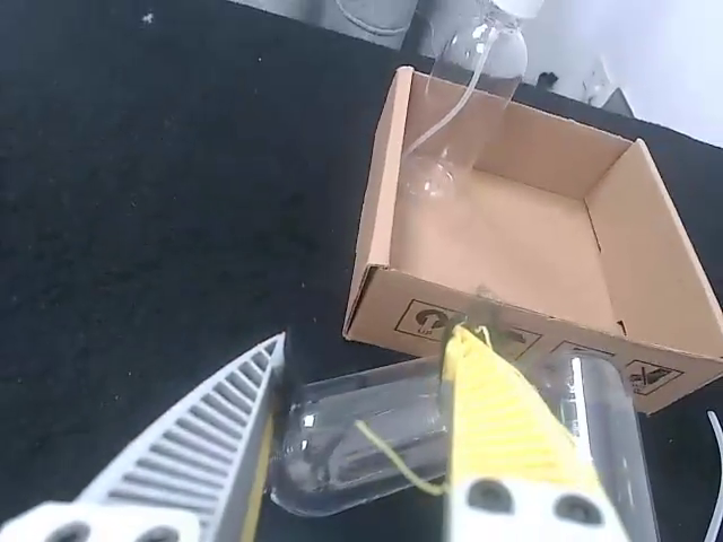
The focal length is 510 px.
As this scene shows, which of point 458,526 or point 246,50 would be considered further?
point 246,50

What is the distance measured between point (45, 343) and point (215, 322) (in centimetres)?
6.3

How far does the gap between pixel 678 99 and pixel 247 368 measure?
4.363 ft

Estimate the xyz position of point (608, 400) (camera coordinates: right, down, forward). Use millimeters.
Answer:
(97, 51, 194)

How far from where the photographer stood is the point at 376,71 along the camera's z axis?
38.7 cm

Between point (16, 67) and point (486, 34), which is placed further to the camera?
point (16, 67)

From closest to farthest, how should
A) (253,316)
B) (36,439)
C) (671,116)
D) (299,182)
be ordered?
(36,439) → (253,316) → (299,182) → (671,116)

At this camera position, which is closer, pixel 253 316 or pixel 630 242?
pixel 253 316

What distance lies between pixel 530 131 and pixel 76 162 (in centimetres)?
25.6

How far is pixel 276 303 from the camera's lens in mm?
233

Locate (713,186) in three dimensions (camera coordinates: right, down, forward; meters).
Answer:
(0.283, -0.060, 0.399)

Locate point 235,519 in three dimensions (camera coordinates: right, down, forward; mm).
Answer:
(-18, 40, 82)

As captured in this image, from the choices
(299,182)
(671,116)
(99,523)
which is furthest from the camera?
(671,116)

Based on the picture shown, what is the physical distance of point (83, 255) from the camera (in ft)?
0.74

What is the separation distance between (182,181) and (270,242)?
5.8 cm

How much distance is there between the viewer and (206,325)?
0.714 feet

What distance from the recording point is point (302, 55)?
37.6 centimetres

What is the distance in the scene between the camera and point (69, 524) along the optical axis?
67mm

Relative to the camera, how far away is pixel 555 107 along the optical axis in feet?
1.41

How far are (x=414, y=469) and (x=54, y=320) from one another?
14.9 centimetres

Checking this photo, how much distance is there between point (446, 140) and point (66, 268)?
0.665ft

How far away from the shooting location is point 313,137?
0.32m

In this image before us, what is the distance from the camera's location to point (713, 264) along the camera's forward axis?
332mm
